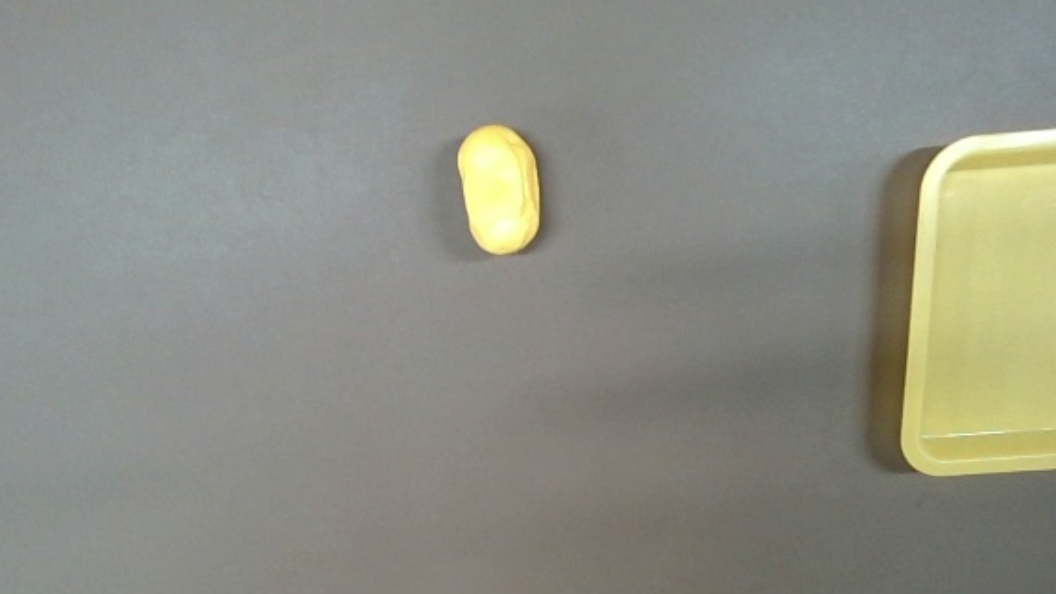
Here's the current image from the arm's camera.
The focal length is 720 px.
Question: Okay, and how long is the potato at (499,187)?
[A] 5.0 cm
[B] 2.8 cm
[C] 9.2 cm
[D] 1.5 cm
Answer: [C]

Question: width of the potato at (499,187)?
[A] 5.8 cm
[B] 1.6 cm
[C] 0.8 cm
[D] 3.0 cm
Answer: [A]

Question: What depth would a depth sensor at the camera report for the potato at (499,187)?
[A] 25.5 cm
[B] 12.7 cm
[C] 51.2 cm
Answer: [C]

